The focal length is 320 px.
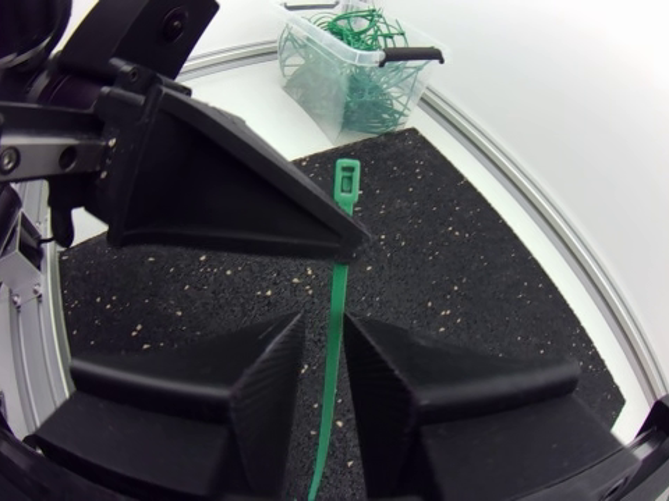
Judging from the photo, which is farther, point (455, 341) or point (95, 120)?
point (455, 341)

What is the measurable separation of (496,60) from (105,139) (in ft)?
1.919

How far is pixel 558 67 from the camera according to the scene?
33.8 cm

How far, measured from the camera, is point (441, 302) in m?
0.346

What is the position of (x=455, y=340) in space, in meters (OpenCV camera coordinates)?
(0.133, 0.100, 0.323)

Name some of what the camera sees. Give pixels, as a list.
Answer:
- tie [337, 279]

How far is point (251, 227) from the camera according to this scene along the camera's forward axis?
0.097m

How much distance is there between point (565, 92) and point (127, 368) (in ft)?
1.859

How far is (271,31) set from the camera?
1.924 feet

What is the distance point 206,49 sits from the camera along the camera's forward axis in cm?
54.0

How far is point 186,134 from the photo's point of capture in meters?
0.083

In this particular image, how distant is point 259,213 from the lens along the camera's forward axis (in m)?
0.096

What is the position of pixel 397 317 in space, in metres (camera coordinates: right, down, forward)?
(0.068, 0.072, 0.329)

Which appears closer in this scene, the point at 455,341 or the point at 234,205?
the point at 234,205

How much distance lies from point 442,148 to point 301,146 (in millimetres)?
250

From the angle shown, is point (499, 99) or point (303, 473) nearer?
point (303, 473)

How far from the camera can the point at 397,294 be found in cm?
34.4

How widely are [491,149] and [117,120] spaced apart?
560 millimetres
